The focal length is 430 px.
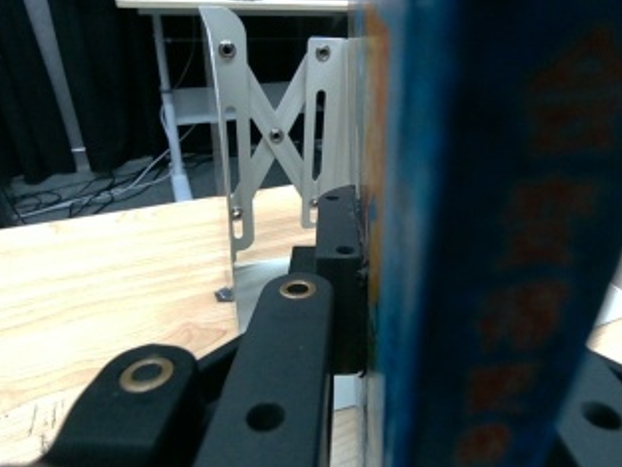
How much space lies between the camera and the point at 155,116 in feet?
6.80

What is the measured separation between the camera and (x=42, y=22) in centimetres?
175.9

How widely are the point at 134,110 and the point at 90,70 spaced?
23.7 cm

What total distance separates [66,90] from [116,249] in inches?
74.83

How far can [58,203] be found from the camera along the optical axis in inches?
71.60

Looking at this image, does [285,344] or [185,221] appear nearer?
[285,344]

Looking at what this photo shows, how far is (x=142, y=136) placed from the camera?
2.11 metres

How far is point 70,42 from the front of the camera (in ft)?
5.86

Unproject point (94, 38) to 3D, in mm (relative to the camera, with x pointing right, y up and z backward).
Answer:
(-875, 791, -1821)

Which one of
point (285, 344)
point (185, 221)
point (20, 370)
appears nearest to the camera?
point (285, 344)

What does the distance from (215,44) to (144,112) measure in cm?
200.3

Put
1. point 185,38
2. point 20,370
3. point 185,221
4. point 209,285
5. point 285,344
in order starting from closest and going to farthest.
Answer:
point 285,344 < point 20,370 < point 209,285 < point 185,221 < point 185,38

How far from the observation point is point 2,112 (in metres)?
1.81

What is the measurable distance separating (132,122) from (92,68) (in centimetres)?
27.0

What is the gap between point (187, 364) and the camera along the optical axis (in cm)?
6.5

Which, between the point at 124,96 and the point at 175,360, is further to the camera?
the point at 124,96

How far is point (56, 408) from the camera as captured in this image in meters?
0.23

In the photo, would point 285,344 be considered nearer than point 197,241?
Yes

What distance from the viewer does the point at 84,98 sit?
1.90 m

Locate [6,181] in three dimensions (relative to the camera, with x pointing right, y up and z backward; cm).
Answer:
(-126.9, 21.6, -190.7)

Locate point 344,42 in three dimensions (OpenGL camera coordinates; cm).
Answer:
(2.1, 11.5, -25.9)

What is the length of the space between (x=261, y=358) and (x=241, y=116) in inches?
8.28

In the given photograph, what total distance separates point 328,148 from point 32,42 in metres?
1.95
